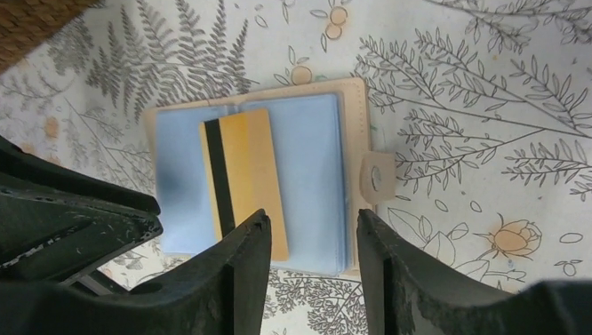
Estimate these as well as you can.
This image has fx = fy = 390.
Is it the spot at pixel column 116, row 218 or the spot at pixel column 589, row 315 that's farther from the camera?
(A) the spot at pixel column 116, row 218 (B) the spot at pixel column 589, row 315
(A) the spot at pixel column 116, row 218
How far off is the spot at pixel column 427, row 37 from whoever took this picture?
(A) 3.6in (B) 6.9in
(B) 6.9in
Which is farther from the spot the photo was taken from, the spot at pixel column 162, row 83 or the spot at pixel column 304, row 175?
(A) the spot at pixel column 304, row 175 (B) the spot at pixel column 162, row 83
(B) the spot at pixel column 162, row 83
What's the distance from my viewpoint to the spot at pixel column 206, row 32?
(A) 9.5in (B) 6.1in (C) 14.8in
(A) 9.5in
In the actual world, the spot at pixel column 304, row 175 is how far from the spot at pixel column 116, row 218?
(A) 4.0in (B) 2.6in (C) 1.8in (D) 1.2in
(A) 4.0in
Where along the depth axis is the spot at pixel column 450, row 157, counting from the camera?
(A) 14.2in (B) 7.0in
(B) 7.0in
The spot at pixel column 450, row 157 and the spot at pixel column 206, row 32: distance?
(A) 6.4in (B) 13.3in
(A) 6.4in
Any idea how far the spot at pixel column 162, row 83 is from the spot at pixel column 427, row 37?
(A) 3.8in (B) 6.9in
(B) 6.9in
